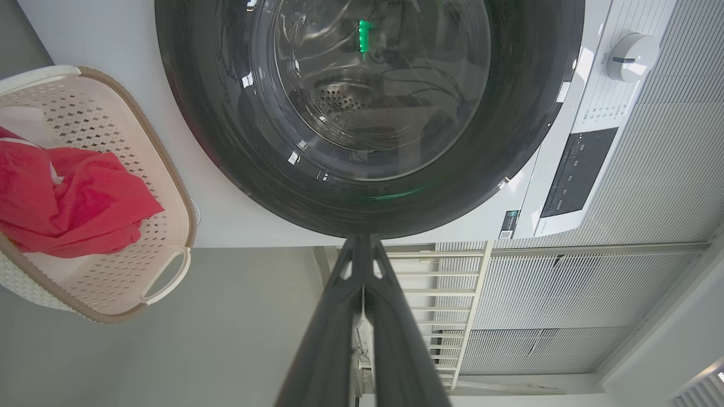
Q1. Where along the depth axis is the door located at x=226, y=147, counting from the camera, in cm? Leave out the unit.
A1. 36.9

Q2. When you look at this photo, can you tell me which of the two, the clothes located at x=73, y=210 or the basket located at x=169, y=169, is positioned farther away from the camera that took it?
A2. basket

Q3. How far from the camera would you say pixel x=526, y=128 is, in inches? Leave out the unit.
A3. 13.4

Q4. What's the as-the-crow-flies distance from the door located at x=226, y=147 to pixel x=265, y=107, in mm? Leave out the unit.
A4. 78

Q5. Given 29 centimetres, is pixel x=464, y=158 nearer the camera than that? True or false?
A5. false

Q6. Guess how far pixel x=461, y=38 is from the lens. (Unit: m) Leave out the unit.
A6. 0.328

